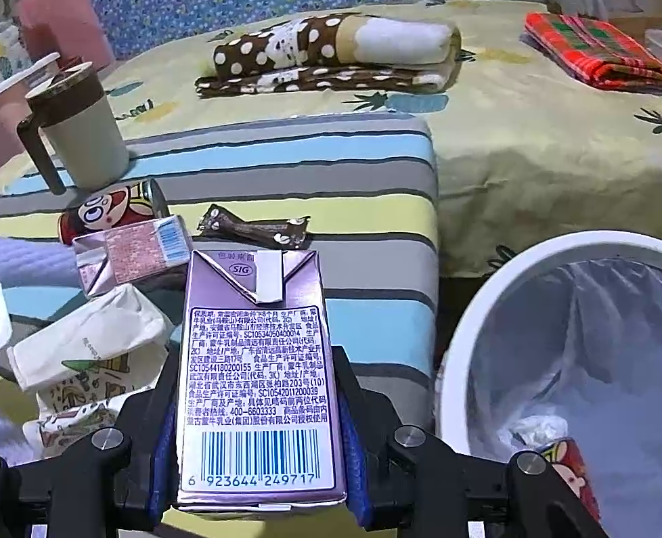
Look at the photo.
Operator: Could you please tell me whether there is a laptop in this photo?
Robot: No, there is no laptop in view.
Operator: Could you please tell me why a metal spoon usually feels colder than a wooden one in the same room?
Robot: Metal conducts heat away from your hand faster than wood does.
Operator: What distance is the striped tabletop near 330,187 from the camera at, in metres? Use a full sentence.
Robot: The picture puts the striped tabletop near 330,187 at a depth of 0.336 metres.
Operator: When you look at this picture and think about how far things are from the camera, which would you say is nearer, the spot at pixel 587,344 or the bed near 601,146? Use a full sentence.
Robot: Comparing the spot at pixel 587,344 with the bed near 601,146, the nearer to the camera is the spot at pixel 587,344.
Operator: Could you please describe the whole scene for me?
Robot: A carton is held up in front of a table covered with a striped cloth, where a pitcher, a can, another carton and some wrappers are lying. Behind it is a bed with folded blankets on a patterned sheet, and a lined bin with some rubbish inside stands to the right.
Operator: which is nearer, the purple milk carton near 256,376 or the pink carton near 134,258
Use a full sentence.
Robot: Out of the purple milk carton near 256,376 and the pink carton near 134,258, closest to the camera is the purple milk carton.
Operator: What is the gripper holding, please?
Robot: A purple and white drink carton
Operator: camera to the spot at pixel 241,513 distance pls
Use metres. Use a full sentence.
Robot: In camera coordinates, the spot at pixel 241,513 has a depth of 0.079 metres.
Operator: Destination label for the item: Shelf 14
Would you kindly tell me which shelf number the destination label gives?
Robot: Shelf 14
